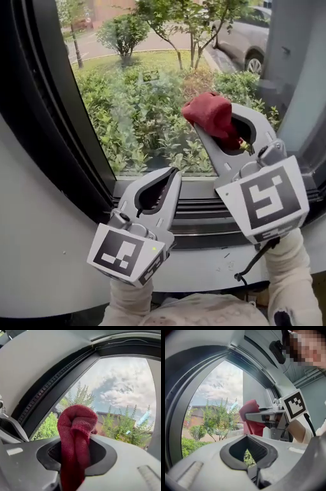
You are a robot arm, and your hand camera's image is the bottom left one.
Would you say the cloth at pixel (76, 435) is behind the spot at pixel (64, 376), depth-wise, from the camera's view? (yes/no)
No
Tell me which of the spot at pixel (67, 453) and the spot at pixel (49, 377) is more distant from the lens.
The spot at pixel (49, 377)
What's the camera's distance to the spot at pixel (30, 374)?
0.172 m
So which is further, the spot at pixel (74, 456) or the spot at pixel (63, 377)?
The spot at pixel (63, 377)
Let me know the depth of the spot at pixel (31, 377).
0.182 m
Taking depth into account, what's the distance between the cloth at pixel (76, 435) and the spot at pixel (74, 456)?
0.033 m
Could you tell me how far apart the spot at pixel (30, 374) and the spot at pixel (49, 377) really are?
0.088 m
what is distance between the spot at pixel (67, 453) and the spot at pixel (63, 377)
0.282 m
